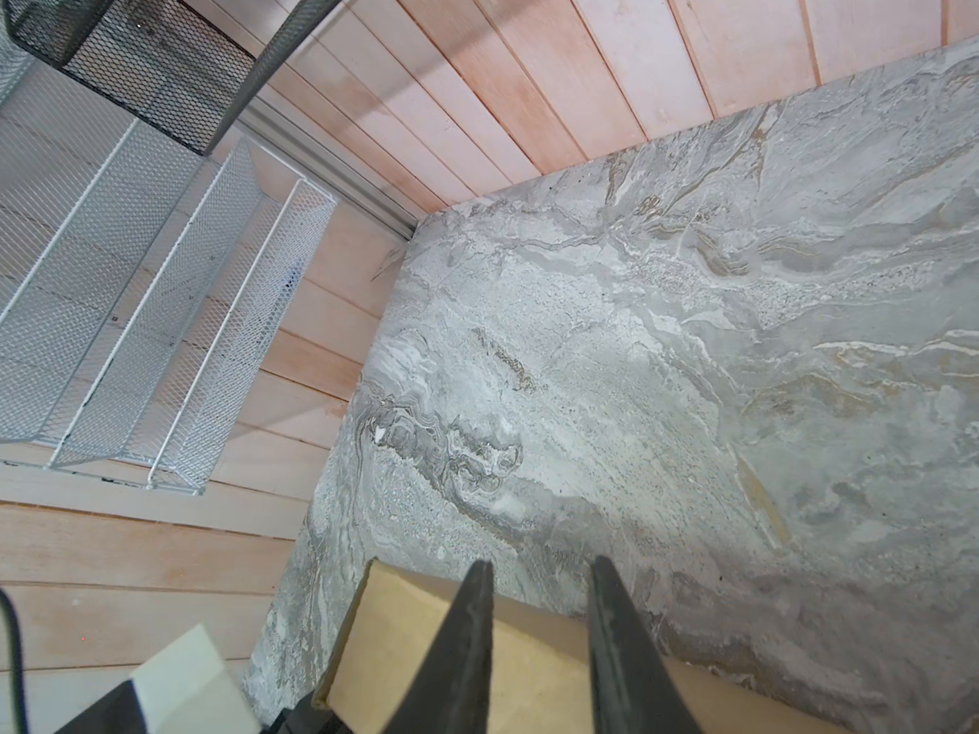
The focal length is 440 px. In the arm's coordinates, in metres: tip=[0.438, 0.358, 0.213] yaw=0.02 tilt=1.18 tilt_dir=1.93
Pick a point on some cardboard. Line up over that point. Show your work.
Cardboard: at (368, 693)
Going straight down, the gripper lands at: (780, 616)
Gap right in the image ~ -0.116 m
Gap up in the image ~ -0.024 m
Image right, in the arm's axes = (cos(yaw), sin(yaw)) = (cos(0.02), sin(0.02)) = (1.000, 0.020)
Image up, in the arm's axes = (-sin(yaw), cos(yaw)) = (-0.020, 1.000)
Move = gap right * image right + gap up * image up = -0.116 * (1.000, 0.020) + (-0.024) * (-0.020, 1.000) = (-0.116, -0.026) m
New position = tip + move = (0.438, 0.358) + (-0.116, -0.026) = (0.322, 0.332) m
Length of the move = sqrt((-0.116)**2 + (-0.026)**2) = 0.119 m
Already lined up (within 0.02 m)? 0.119 >= 0.02, so no
